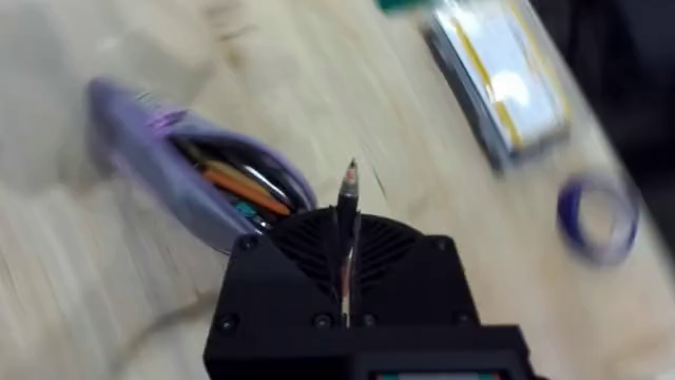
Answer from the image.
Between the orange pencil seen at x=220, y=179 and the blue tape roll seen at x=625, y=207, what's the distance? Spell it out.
Nineteen inches
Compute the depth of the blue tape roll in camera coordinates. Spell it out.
Nineteen inches
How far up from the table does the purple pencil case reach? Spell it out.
Four inches
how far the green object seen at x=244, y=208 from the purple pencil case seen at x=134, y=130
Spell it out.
Five inches
